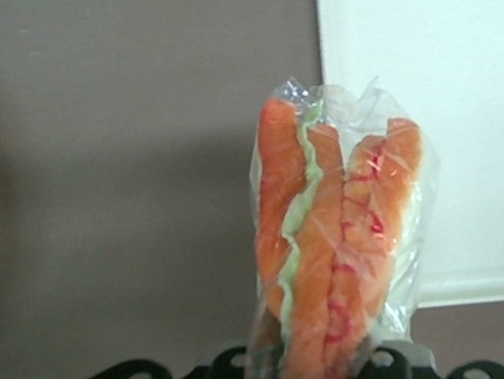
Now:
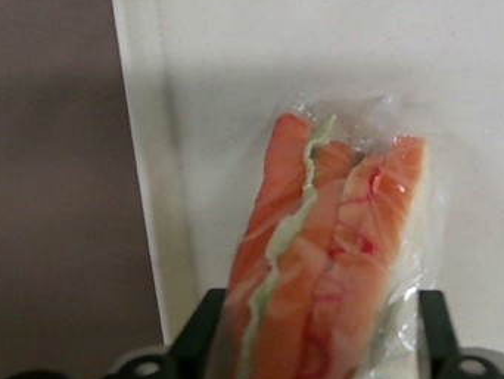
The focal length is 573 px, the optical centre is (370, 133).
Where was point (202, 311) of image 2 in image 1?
on the gripper
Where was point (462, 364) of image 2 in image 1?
on the gripper
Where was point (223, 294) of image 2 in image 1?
on the gripper
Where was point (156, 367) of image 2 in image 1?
on the gripper
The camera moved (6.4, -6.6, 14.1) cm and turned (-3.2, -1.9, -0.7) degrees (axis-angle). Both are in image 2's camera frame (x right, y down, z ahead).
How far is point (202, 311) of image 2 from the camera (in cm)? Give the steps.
Match in image 1: it moves with the camera, so can't triangulate
Depth by eye ≈ 14.1 cm
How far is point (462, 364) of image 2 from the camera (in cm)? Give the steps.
Match in image 1: it moves with the camera, so can't triangulate
Depth by eye ≈ 11.5 cm
